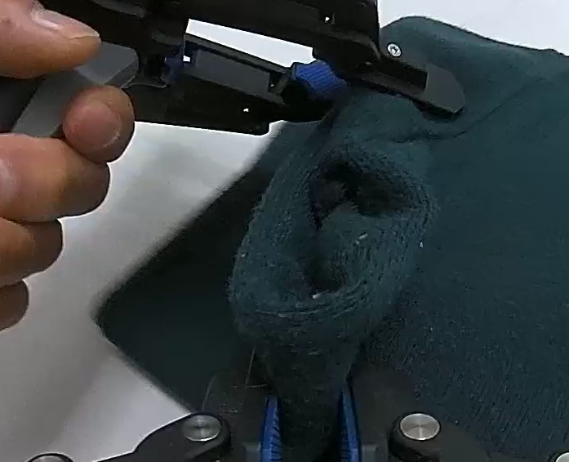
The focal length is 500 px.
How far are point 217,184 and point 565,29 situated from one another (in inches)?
12.45

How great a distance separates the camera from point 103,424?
0.678 ft

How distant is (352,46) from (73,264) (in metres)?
0.206

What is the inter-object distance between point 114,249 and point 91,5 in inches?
6.75

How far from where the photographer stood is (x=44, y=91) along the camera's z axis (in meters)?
0.125

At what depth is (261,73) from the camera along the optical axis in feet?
0.588

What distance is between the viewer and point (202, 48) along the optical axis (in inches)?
6.54

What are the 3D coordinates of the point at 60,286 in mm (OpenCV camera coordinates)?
(-127, 32, 263)

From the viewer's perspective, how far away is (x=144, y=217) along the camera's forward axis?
0.281 m

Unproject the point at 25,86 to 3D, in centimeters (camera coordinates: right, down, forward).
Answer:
(-7.3, -4.0, 12.4)

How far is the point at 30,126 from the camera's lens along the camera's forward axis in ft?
0.407

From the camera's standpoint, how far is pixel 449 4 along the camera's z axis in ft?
1.320

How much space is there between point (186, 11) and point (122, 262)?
0.547 feet

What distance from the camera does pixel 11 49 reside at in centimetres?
11.2

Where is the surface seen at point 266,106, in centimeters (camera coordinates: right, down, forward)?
(-0.7, -4.7, 18.5)

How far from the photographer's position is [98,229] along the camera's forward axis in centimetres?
28.5
